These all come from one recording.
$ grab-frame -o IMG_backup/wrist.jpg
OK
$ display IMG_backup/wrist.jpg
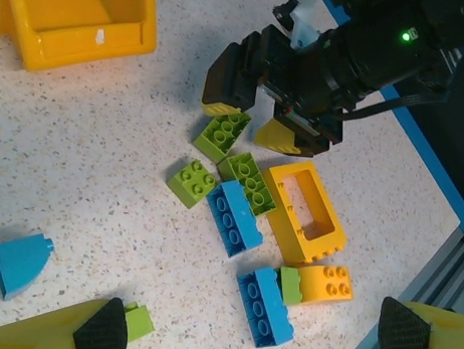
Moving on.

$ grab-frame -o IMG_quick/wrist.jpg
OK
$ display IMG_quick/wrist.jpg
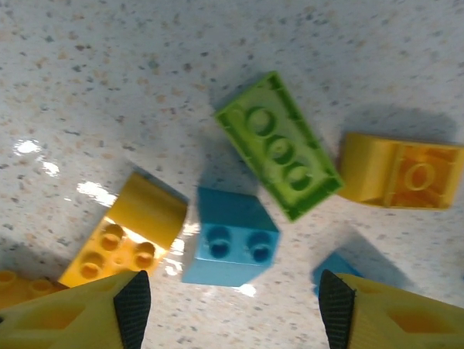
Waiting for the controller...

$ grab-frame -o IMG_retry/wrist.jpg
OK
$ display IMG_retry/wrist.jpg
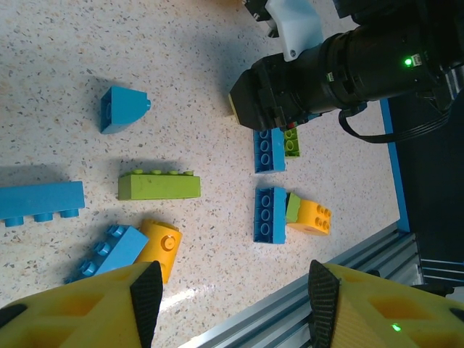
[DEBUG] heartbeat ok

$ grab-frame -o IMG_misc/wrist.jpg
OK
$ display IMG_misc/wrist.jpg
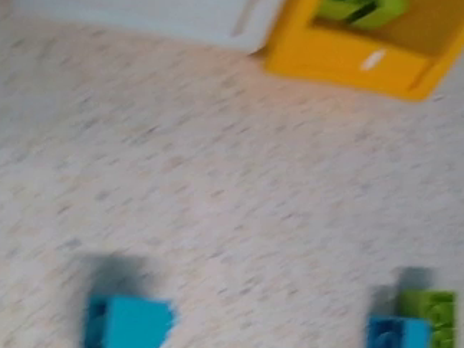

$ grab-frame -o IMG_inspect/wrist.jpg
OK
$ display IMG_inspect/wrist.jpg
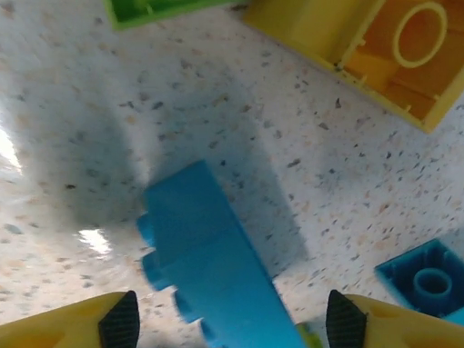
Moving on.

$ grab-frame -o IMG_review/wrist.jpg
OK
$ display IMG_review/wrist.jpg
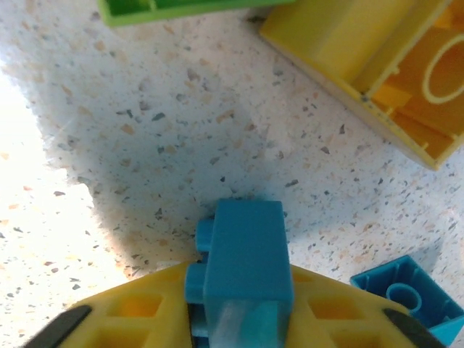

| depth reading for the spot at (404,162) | 9.8 centimeters |
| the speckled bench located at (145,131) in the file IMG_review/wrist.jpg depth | 6.7 centimeters |
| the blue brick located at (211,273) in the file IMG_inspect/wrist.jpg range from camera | 8.1 centimeters |
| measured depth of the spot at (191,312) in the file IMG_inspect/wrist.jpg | 8.8 centimeters |
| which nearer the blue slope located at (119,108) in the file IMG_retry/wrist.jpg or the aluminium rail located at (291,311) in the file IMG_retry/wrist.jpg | the blue slope |
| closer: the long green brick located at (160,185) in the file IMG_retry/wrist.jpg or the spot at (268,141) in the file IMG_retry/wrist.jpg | the long green brick located at (160,185) in the file IMG_retry/wrist.jpg |
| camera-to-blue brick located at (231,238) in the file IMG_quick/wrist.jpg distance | 11.3 centimeters |
